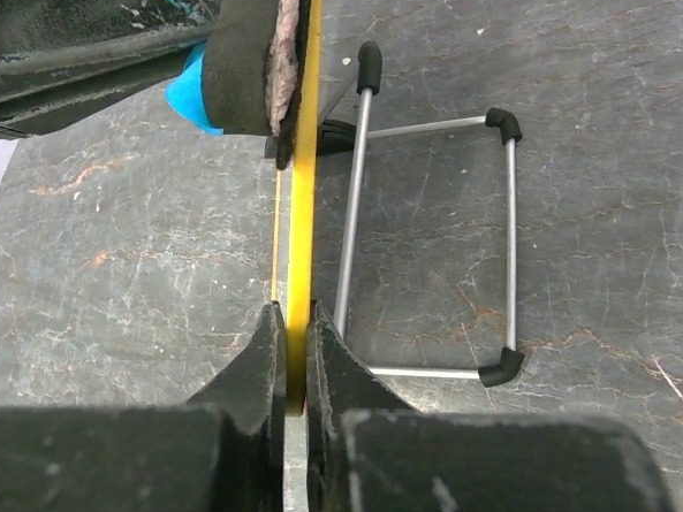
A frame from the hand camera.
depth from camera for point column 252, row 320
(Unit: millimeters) It's 352 mm away.
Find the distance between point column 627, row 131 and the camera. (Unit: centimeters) About 27.0 cm from the camera.
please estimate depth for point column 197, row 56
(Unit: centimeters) About 12.0 cm from the camera.
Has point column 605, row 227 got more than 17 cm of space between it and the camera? yes
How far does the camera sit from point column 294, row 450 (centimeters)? Roughly 9.8 cm.
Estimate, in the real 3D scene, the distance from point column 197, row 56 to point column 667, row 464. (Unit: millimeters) 249 mm or so.
